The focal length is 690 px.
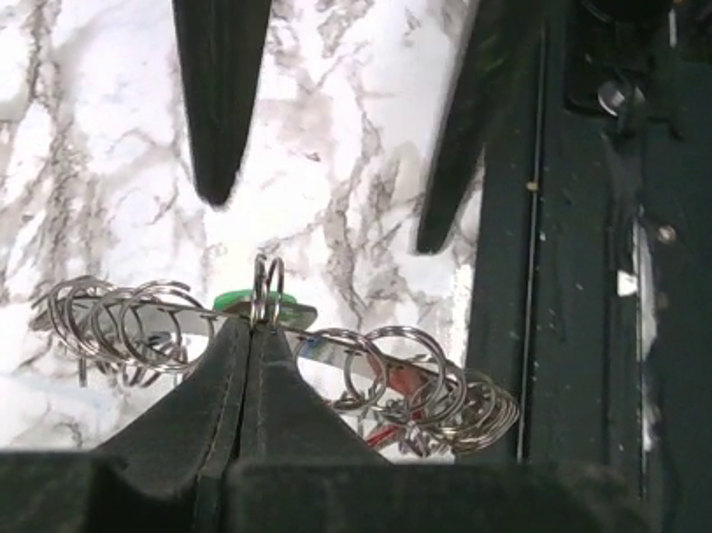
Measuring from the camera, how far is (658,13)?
48.2cm

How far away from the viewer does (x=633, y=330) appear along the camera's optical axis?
0.42 metres

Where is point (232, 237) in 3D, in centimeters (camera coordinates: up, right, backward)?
(1.8, -7.6, -41.4)

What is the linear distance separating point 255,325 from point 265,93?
0.34m

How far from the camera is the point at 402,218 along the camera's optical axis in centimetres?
43.1

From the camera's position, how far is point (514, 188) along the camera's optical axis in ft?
1.48

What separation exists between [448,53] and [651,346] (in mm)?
231

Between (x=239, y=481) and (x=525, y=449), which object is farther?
(x=525, y=449)

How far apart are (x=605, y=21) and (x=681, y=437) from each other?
0.926 ft

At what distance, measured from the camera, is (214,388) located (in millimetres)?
100

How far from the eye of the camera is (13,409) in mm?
361

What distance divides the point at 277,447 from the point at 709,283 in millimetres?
416

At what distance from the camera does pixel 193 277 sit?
1.317 ft

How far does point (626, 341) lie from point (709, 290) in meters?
0.06

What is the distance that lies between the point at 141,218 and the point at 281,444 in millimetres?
357

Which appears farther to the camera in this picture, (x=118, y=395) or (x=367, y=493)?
(x=118, y=395)

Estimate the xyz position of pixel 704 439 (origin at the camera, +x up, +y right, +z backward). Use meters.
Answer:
(-0.094, 0.189, -0.397)

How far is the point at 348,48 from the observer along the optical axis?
47.7cm

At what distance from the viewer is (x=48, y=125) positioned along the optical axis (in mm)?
430

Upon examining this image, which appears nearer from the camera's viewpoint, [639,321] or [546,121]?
[639,321]

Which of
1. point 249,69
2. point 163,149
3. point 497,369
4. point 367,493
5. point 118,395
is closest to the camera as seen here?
point 367,493

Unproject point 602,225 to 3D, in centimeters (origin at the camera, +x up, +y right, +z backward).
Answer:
(2.6, 15.2, -44.4)

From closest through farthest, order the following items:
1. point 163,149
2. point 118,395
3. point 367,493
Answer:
point 367,493
point 118,395
point 163,149
